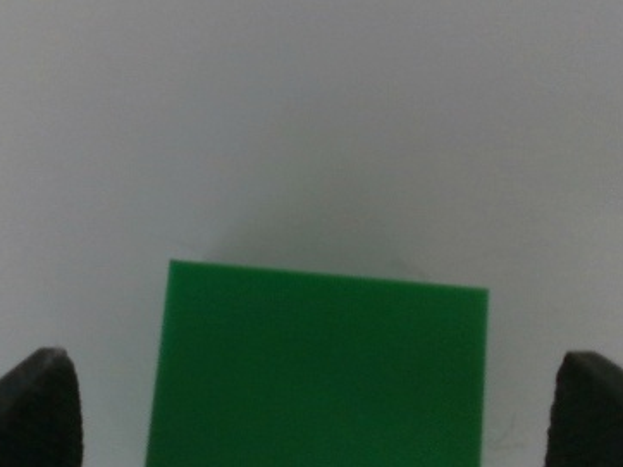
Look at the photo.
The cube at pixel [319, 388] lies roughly 0.3 cm from the fingertips.
